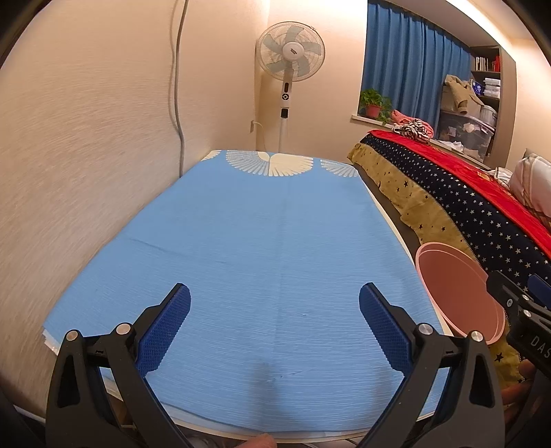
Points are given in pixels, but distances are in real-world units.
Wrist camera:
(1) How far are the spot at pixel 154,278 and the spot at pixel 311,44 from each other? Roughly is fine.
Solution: 144 centimeters
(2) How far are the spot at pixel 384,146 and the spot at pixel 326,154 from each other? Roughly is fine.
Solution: 82 centimeters
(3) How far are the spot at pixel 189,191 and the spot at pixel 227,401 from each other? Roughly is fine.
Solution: 38 centimeters
